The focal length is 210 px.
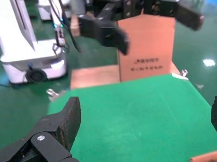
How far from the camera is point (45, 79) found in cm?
209.9

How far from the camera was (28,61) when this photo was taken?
6.532 ft

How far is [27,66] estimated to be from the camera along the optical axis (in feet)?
6.63

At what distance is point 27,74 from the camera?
2.04 meters

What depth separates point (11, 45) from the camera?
1961 mm

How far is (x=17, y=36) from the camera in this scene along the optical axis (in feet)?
6.34

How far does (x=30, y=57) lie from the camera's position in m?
1.98

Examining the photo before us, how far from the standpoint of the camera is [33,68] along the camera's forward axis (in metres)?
2.03

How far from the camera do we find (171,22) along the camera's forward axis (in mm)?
1264
